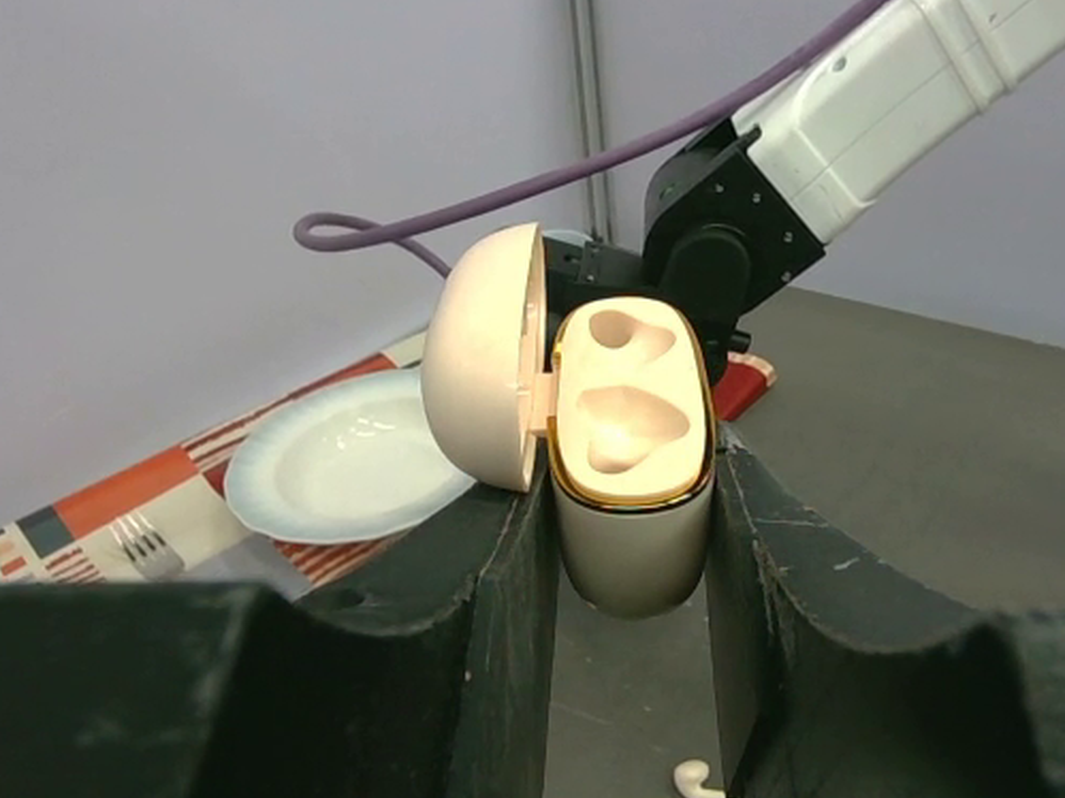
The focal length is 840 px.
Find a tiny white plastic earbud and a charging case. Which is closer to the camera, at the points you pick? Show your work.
Tiny white plastic earbud: at (690, 773), depth ≈ 40.7 cm
Charging case: at (620, 408), depth ≈ 11.7 cm
Comparison: 11.7 < 40.7
Closer: charging case
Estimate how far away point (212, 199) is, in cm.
68.5
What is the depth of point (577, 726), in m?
0.443
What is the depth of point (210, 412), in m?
0.722
